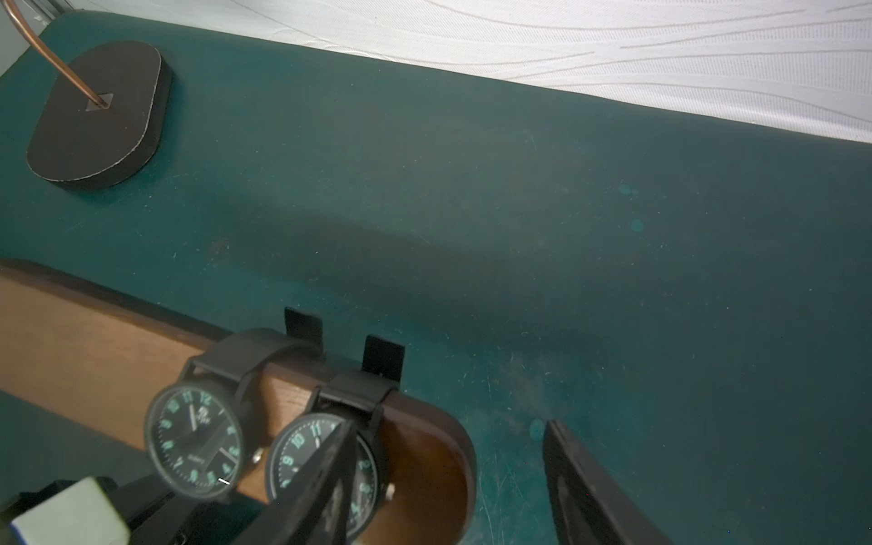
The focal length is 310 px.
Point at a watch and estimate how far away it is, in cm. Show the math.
Location: (204, 417)
Edges: (174, 383), (265, 429)
Span in pixels = √((265 - 174)² + (429 - 383)²) = 102 px
Real span ≈ 3.4 cm
Depth = focal length · real span / span in pixels = 310 · 3.4 / 102 = 10.3 cm
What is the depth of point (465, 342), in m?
0.281
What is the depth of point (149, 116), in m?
0.364
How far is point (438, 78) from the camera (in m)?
0.418
